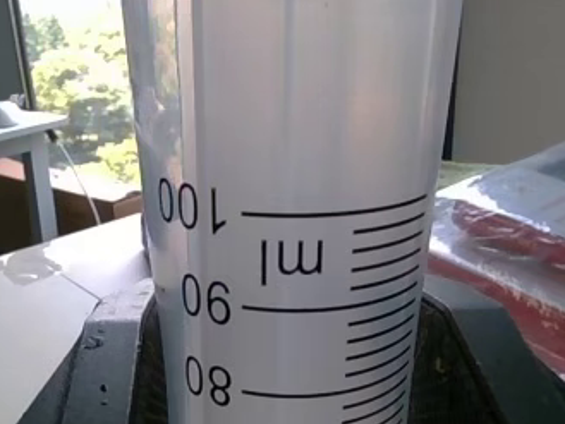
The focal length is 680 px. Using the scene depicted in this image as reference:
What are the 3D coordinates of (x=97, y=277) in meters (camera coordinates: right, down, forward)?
(-0.139, 0.049, 0.500)

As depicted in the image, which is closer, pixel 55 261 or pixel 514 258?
pixel 514 258

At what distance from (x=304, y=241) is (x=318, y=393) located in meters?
0.018

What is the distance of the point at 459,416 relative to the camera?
0.073 m

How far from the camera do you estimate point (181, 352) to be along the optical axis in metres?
0.079

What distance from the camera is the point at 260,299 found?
71 mm

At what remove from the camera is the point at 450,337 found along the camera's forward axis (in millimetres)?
78

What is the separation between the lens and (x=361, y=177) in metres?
0.069

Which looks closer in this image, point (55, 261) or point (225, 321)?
point (225, 321)

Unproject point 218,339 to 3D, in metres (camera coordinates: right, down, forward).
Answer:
(-0.007, 0.014, 0.075)

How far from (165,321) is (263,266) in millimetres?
18

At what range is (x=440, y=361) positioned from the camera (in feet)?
0.261

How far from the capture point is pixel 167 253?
0.251 feet

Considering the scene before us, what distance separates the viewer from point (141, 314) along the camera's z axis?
0.266 feet

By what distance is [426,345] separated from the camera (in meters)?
0.084

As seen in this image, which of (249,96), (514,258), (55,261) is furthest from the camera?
(55,261)

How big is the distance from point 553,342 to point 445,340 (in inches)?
10.07

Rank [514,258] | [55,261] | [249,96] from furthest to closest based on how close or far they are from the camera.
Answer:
[55,261], [514,258], [249,96]

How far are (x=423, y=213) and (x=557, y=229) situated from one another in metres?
0.289

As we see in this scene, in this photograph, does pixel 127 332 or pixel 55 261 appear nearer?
pixel 127 332

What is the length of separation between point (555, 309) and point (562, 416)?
0.873 ft

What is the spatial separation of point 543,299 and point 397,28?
27.7cm

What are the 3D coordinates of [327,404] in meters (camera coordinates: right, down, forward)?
(0.005, 0.022, 0.076)
